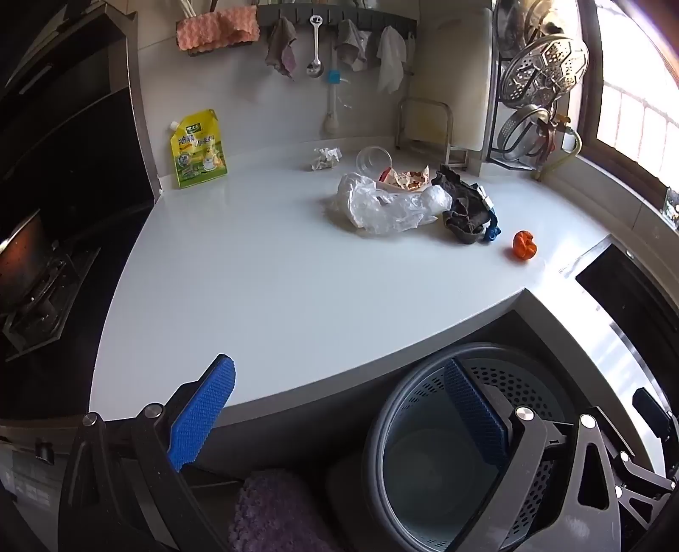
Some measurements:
If you measured straight from the crumpled paper seen at (325, 158) to the white counter seen at (263, 272) with a ruler, what would you get? 13.4 in.
If you measured straight from the dark rag seen at (463, 208) to the grey perforated bin seen at (429, 463) with a ruler, what would you get? 16.6 in.
If you measured straight from the point at (200, 235) to the point at (394, 504) with a ruler, what would you get? 20.7 in.
